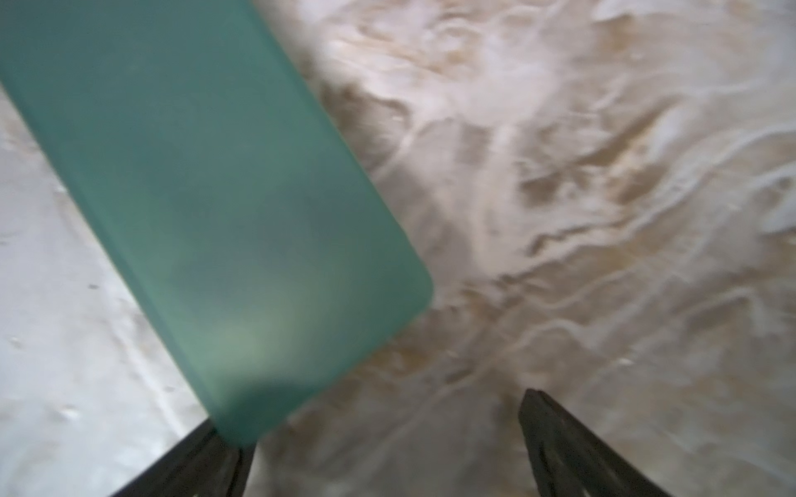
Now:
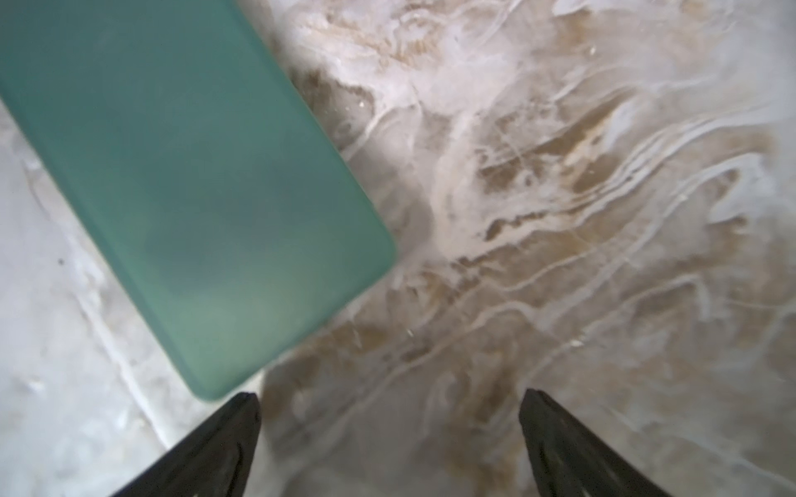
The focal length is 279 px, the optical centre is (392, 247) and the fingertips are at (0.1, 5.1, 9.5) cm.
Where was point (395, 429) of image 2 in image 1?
[439, 453]
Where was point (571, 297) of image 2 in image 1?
[618, 314]
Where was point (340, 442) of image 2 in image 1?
[382, 467]
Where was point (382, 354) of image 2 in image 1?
[424, 376]
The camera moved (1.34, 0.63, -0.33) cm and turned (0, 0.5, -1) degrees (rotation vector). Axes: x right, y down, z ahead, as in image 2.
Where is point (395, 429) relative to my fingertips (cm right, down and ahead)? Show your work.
Same point in image 1: (439, 453)
Lens distortion: small
Without the rotation = (439, 453) rotated by (0, -0.5, 1) degrees = (433, 453)
Disparity in x = 433 - 395 = 38 px
Pixels from centre = 433 - 392 = 41 px
Depth = (focal length × move right - pixels from centre × move ahead) / disparity = (279 × 1.34 - 41 × (-0.33)) / 38 = (373.86 - (-13.53)) / 38 = 387.39 / 38 = 10.2 cm
Right of the camera ≈ 0.1 cm
Down from the camera ≈ 6.2 cm
Offset = (right, down, depth) - fingertips = (0.1, 6.2, 10.2) - (0.1, 5.1, 9.5) = (0.0, 1.1, 0.7) cm
If I closed now, would that point be between the fingertips? maybe
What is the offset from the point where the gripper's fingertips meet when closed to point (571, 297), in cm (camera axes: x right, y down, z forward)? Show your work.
Same point in image 1: (618, 314)
Lens distortion: small
Without the rotation = (618, 314) rotated by (0, -0.5, 1) degrees = (613, 317)
Disparity in x = 613 - 571 = 42 px
Pixels from centre = 613 - 392 = 221 px
Depth = (focal length × move right - pixels from centre × move ahead) / disparity = (279 × 1.34 - 221 × (-0.33)) / 42 = (373.86 - (-72.93)) / 42 = 446.79 / 42 = 10.6 cm
Right of the camera = (x - centre x) × depth / focal length = (571 - 392) × 10.6 / 279 = 6.8 cm
Down from the camera = (y - centre y) × depth / focal length = (297 - 247) × 10.6 / 279 = 1.9 cm
Offset = (right, down, depth) - fingertips = (6.8, 1.9, 10.6) - (0.1, 5.1, 9.5) = (6.7, -3.2, 1.1) cm
If I closed now, would that point be between the fingertips? no
